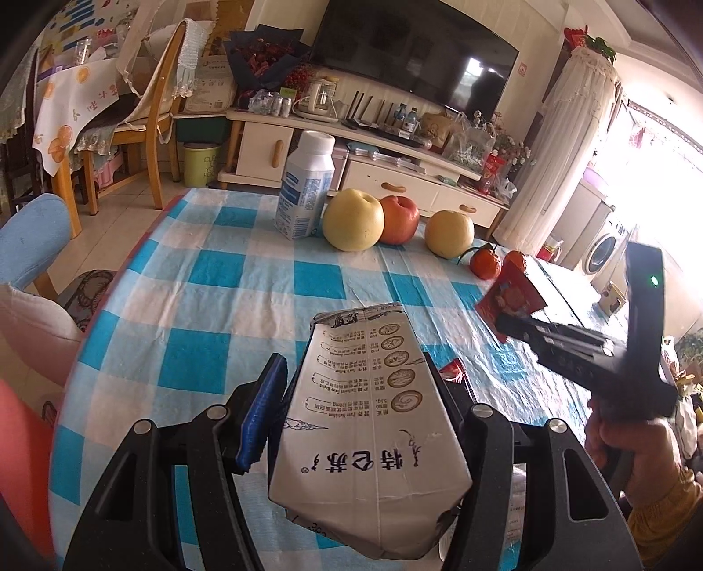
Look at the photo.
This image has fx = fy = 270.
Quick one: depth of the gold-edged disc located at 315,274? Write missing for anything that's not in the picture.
missing
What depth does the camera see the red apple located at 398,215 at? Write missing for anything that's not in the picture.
Somewhere near 366mm.
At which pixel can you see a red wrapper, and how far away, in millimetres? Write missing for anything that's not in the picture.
512,292, 203mm
